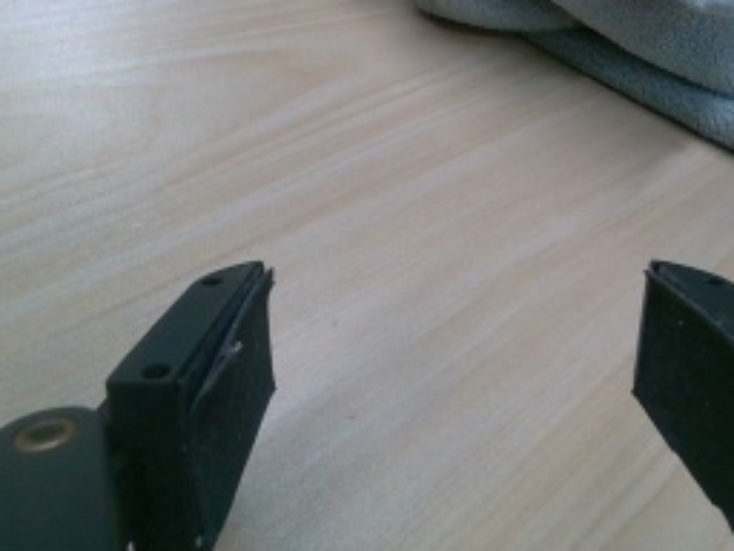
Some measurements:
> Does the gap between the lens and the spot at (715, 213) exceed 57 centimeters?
no
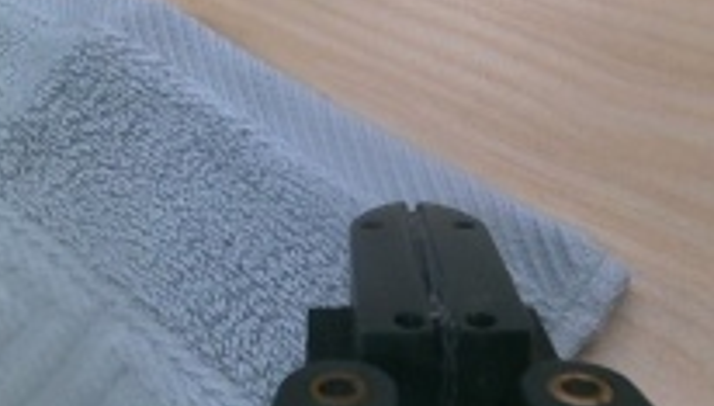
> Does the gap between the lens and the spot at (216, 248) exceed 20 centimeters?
no
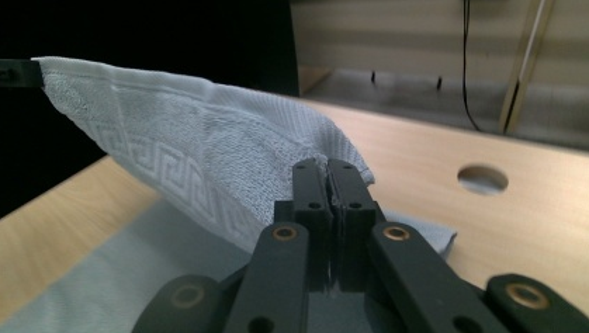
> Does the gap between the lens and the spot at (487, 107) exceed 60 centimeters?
yes
